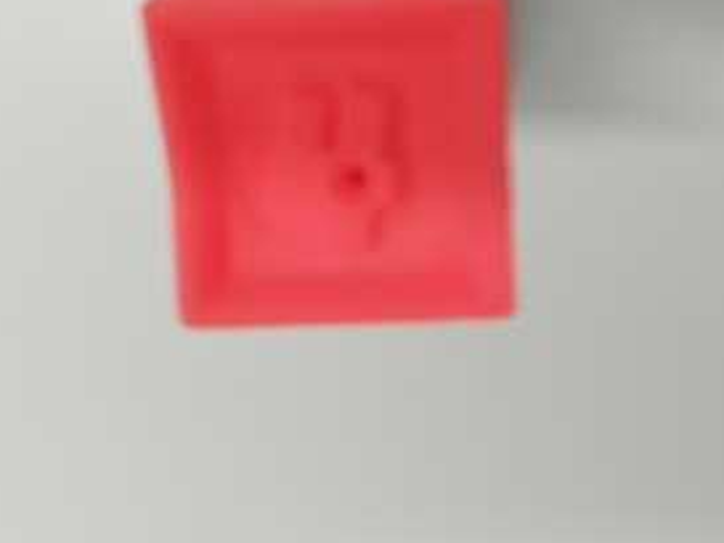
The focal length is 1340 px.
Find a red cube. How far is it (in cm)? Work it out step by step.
Position in the image: (327, 64)
Opposite edges: (165, 132), (507, 123)
Span in pixels = √((507 − 165)² + (132 − 123)²) = 342 px
Actual span ≈ 5.2 cm
Distance from the camera = focal length × actual span / span in pixels = 1340 × 5.2 / 342 = 20.4 cm
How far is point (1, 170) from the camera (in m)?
0.32
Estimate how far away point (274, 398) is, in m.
0.34
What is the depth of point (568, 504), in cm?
34.4
